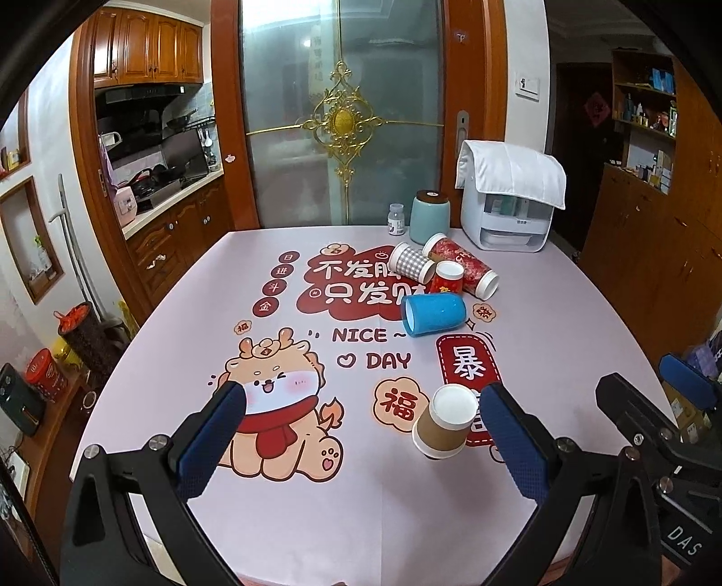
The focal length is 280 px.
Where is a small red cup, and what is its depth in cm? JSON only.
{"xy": [447, 279], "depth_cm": 49.7}
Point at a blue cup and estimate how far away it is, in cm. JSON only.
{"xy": [432, 312], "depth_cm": 45.1}
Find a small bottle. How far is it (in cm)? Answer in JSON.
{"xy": [397, 226], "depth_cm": 78.1}
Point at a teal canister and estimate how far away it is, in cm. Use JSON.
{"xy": [429, 208], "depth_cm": 67.2}
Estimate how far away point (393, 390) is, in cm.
39.4
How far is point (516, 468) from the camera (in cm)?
7.2
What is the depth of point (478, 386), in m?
0.390
